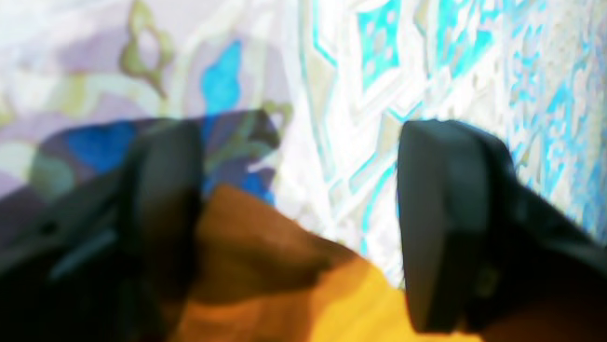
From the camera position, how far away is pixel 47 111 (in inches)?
4.75

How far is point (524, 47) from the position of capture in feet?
1.082

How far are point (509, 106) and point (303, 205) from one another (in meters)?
0.199

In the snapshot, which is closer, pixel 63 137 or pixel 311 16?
pixel 63 137

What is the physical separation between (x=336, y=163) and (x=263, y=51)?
56 millimetres

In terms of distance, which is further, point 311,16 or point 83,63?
point 311,16

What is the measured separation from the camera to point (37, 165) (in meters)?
0.121

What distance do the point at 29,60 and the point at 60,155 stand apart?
0.023 metres

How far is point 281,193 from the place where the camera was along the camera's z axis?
0.591ft

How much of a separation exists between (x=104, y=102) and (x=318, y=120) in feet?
0.266

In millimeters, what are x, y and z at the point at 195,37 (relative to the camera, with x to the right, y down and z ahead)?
(-31, -38, 146)

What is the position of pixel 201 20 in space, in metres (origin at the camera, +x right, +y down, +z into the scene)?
(-0.029, -0.043, 0.146)

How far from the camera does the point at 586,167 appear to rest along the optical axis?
48.7 cm

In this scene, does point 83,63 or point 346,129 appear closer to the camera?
point 83,63

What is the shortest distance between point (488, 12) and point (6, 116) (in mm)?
248

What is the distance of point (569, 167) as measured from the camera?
1.463ft

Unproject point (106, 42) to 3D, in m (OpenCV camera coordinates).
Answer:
(-0.049, -0.032, 0.128)

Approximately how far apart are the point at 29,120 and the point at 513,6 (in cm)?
28.1

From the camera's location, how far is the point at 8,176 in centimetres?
11.7

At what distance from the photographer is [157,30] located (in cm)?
13.7

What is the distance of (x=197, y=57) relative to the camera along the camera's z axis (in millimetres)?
147
